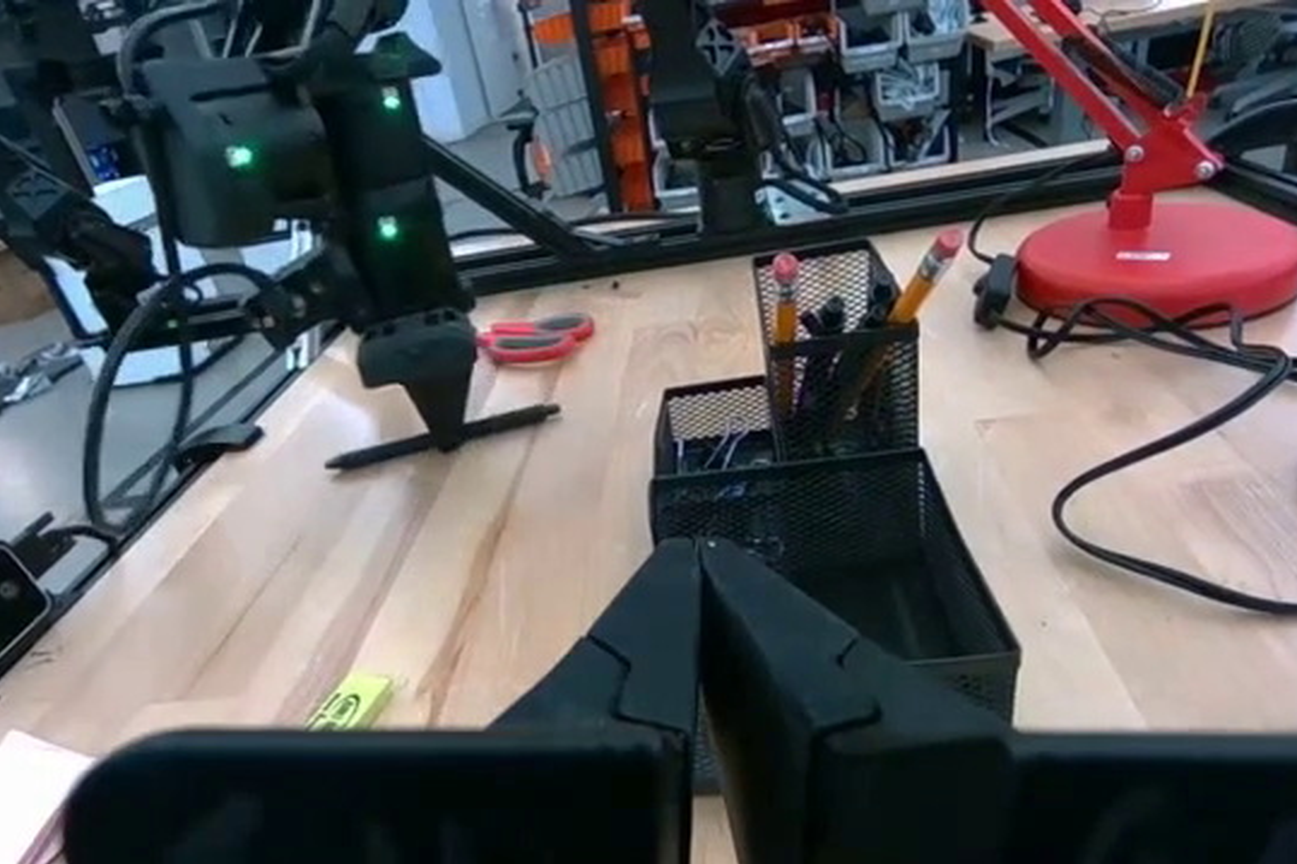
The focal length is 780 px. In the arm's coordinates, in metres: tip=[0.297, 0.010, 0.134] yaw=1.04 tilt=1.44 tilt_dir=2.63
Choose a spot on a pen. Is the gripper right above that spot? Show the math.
Pen: at (484, 432)
Going straight down, the gripper lands: below the picture
Error right in the picture ≈ -0.118 m
Error up in the picture ≈ 0.333 m
Picture right, in the arm's axes = (cos(yaw), sin(yaw)) = (cos(1.04), sin(1.04)) = (0.506, 0.862)
Picture up, in the arm's axes = (-sin(yaw), cos(yaw)) = (-0.862, 0.506)
Move = error right · picture right + error up · picture up = -0.118 · (0.506, 0.862) + 0.333 · (-0.862, 0.506) = (-0.347, 0.067) m
Target = tip + move = (0.297, 0.010) + (-0.347, 0.067) = (-0.050, 0.077) m
Length of the move = √((-0.347)² + 0.067²) = 0.353 m
Lined up (within 0.02 m)? 0.353 ≥ 0.02, so no
